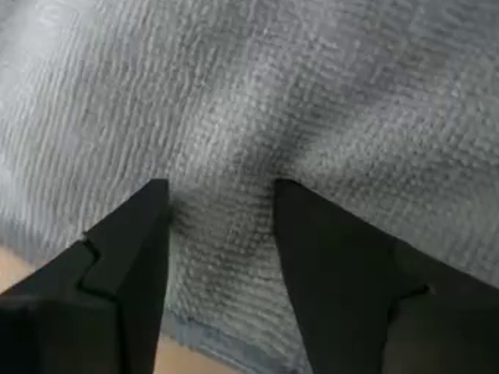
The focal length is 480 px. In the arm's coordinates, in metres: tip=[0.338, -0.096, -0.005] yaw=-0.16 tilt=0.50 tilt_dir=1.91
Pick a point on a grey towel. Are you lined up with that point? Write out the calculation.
Grey towel: pixel (223, 166)
Spot straight below the gripper: (224, 200)
Error right in the image ~ 0.002 m
Error up in the image ~ 0.008 m
Image right, in the arm's axes = (cos(yaw), sin(yaw)) = (cos(-0.16), sin(-0.16)) = (0.987, -0.159)
Image up, in the arm's axes = (-sin(yaw), cos(yaw)) = (0.159, 0.987)
Move = error right * image right + error up * image up = 0.002 * (0.987, -0.159) + 0.008 * (0.159, 0.987) = (0.003, 0.008) m
New position = tip + move = (0.338, -0.096) + (0.003, 0.008) = (0.341, -0.088) m
Distance to move = sqrt(0.003**2 + 0.008**2) = 0.009 m
Lined up (within 0.02 m)? 0.009 < 0.02, so yes
